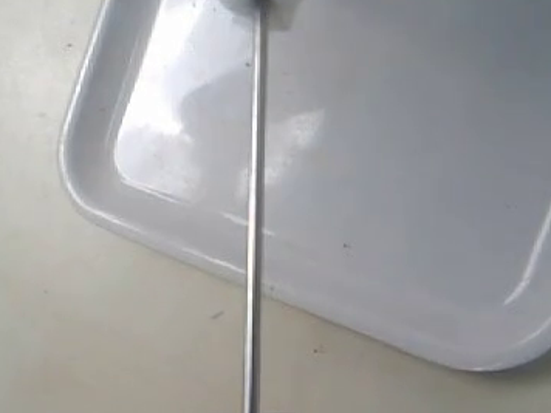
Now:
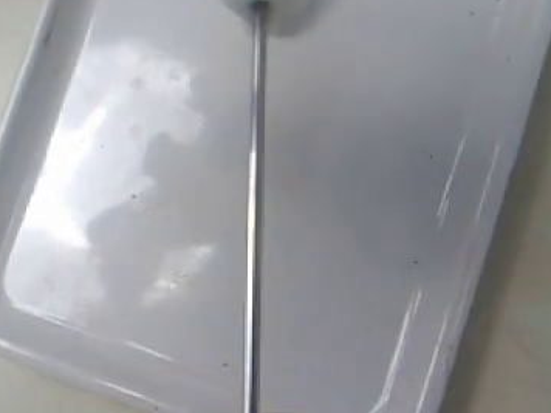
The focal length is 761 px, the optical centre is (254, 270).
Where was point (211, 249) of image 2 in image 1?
[333, 121]
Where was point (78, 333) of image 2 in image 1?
[190, 210]
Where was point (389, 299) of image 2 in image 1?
[536, 173]
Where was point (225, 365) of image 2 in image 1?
[346, 246]
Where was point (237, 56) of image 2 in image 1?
out of view
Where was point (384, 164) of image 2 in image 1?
[538, 19]
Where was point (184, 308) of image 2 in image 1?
[303, 185]
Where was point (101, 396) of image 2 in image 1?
[214, 276]
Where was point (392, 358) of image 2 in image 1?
[537, 239]
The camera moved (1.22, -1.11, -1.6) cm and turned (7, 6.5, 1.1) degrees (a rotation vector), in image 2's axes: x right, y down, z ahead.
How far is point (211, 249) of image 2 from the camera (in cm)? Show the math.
Same point in image 1: (333, 121)
Lens distortion: small
Without the rotation = (333, 121) rotated by (-7, -6.5, -1.1) degrees = (244, 216)
Parallax in x = 244 - 211 = 33 px
Pixels from centre = 244 - 254 = -10 px
Depth = (focal length × move right - pixels from centre × move ahead) / parallax = (761 × 1.22 - (-10) × (-1.6)) / 33 = (928.42 - 16) / 33 = 912.42 / 33 = 27.6 cm
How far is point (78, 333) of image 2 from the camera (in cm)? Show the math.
Same point in image 1: (190, 210)
Lens distortion: small
Without the rotation = (190, 210) rotated by (-7, -6.5, -1.1) degrees = (102, 305)
Parallax in y = 305 - 333 = -28 px
Pixels from centre = 305 - 270 = 35 px
Depth = (focal length × move down - pixels from centre × move ahead) / parallax = (761 × (-1.11) - 35 × (-1.6)) / (-28) = (-844.71 - (-56)) / (-28) = -788.71 / (-28) = 28.2 cm
